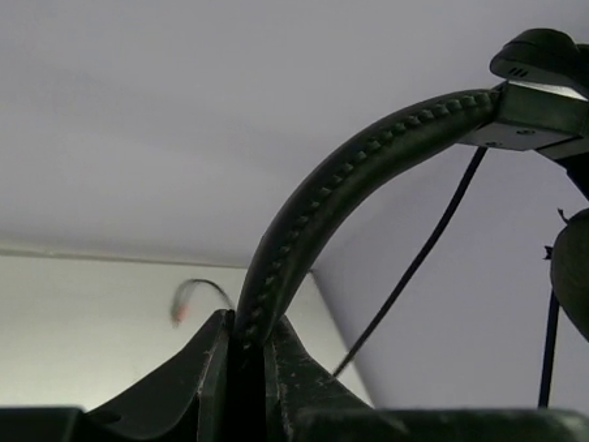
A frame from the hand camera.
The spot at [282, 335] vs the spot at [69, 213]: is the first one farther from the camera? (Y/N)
N
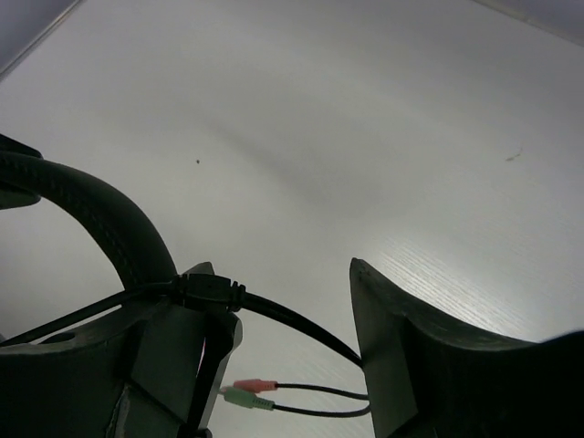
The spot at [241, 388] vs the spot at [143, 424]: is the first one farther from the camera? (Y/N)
Y
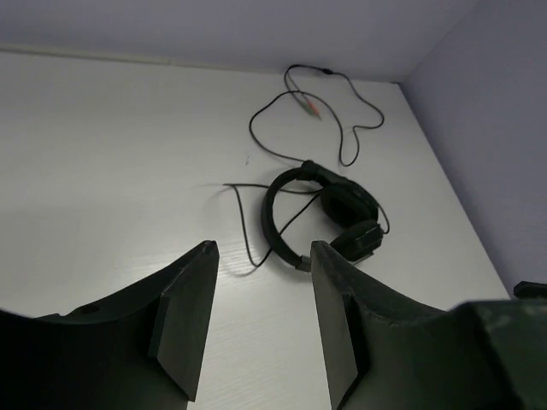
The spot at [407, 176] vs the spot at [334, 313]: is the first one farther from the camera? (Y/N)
Y
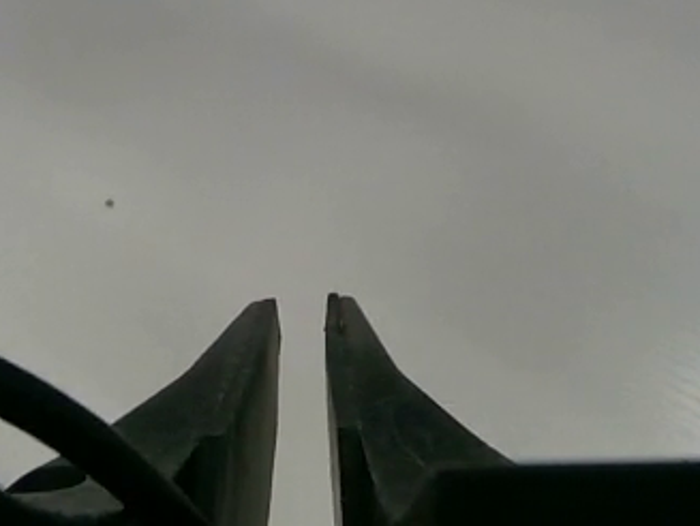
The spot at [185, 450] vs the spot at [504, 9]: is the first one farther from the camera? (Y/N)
N
